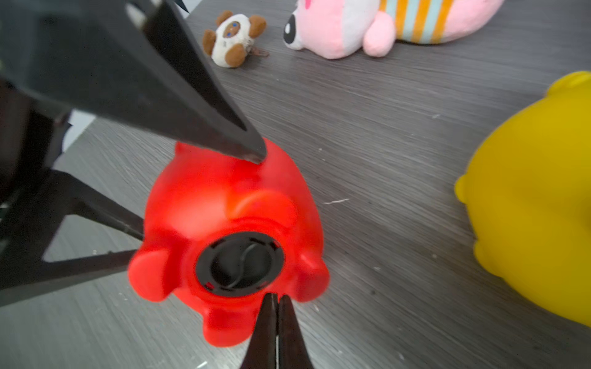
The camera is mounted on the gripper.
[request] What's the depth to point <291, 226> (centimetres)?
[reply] About 9.4 centimetres.
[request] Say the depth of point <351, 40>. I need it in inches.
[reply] I'd estimate 8.7 inches.
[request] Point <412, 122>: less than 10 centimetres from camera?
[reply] no
